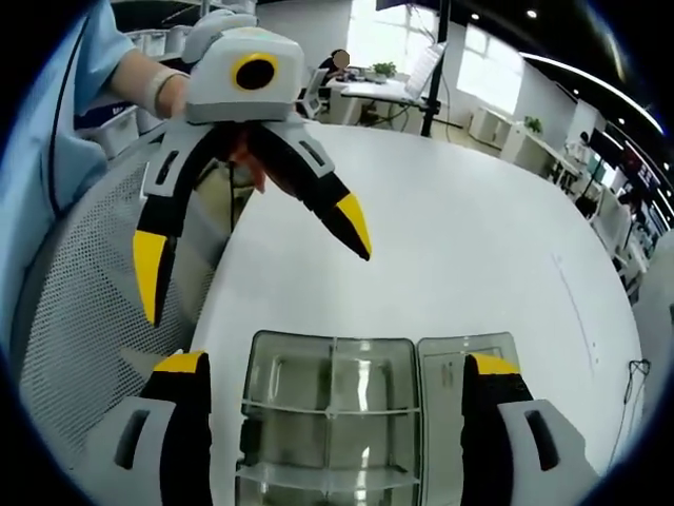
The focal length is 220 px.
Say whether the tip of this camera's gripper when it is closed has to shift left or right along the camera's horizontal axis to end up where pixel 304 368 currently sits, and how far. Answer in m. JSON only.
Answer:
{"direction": "left", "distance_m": 0.032}

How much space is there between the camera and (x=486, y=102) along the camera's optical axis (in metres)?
2.975

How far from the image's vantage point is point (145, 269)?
7.7cm

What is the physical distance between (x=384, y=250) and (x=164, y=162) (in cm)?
23.7

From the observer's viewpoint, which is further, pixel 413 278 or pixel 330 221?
pixel 413 278

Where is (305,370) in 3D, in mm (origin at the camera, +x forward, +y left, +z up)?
(169, 27, -95)

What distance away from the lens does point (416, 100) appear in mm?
542

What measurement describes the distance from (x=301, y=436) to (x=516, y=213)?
534 mm

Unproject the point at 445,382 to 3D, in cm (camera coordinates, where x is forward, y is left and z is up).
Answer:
(14.1, -8.5, -9.8)

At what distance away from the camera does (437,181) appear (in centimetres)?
39.2

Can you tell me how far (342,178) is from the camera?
0.364 m

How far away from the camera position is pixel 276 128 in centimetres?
13.4

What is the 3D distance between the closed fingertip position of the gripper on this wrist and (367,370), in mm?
62

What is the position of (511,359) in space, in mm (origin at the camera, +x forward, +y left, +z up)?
(146, -164, -97)

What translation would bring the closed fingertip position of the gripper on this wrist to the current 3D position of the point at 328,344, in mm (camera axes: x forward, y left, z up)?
(23, 11, 1)

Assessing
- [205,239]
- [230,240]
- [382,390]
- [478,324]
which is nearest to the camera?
[382,390]

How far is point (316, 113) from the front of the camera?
2.017 m

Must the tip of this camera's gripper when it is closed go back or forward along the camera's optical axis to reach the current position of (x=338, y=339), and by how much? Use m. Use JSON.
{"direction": "forward", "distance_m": 0.022}

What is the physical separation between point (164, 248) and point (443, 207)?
1.218ft

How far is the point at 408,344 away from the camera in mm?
146

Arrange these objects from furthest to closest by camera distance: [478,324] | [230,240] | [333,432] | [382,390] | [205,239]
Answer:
[230,240] → [205,239] → [478,324] → [382,390] → [333,432]

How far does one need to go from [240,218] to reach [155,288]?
226mm

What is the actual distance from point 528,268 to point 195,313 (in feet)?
1.548

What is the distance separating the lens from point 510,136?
7.721ft

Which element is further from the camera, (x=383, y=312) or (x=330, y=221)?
(x=383, y=312)

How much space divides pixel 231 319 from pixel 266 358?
0.178 ft

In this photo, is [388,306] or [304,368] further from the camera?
[388,306]
